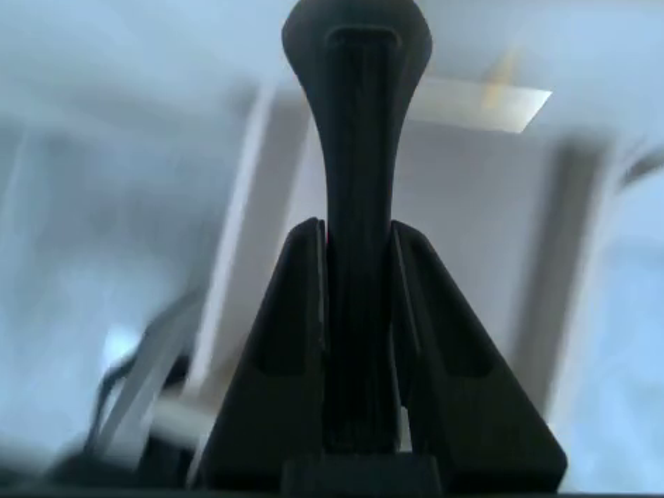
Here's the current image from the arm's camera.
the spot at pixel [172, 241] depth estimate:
110 centimeters
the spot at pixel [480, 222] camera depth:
57 centimeters
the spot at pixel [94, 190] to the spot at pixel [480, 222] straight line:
97 centimeters
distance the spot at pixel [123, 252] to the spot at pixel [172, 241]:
14 centimeters
